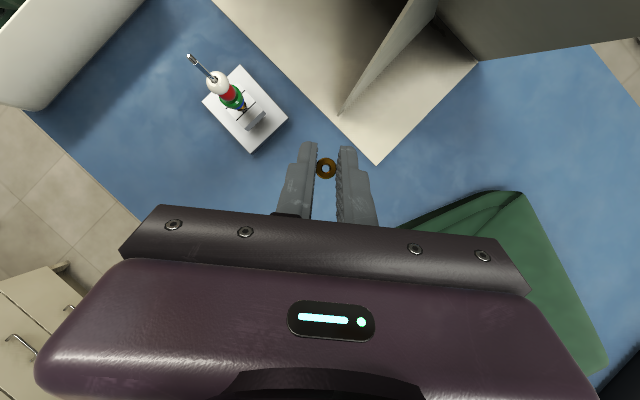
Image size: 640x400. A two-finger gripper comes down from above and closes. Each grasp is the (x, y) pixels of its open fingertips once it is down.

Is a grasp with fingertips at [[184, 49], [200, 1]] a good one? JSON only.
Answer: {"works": false, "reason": "misses"}

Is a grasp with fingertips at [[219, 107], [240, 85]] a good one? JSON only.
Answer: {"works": false, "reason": "misses"}

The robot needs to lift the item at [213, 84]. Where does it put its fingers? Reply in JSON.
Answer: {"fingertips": [[197, 87], [218, 63]]}

